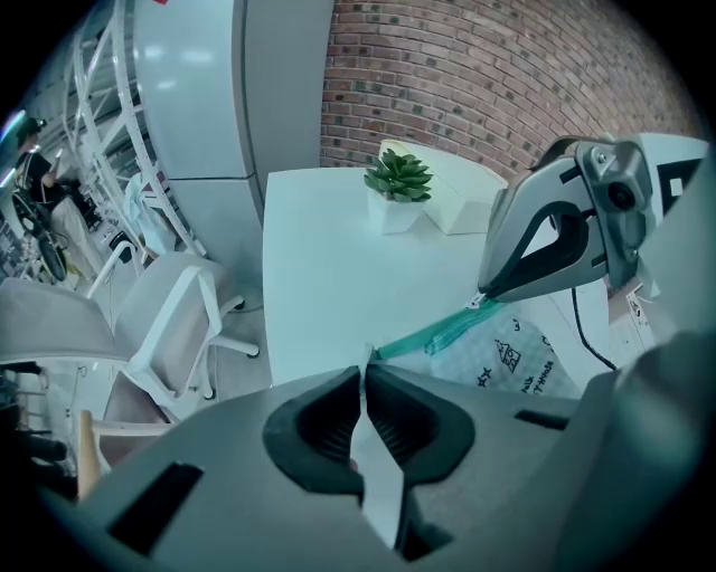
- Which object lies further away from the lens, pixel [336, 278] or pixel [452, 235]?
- pixel [452, 235]
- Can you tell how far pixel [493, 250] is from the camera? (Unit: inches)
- ~4.0 in
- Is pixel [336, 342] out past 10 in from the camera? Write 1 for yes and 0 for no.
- 0
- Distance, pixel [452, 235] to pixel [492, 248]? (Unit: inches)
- ~5.2 in
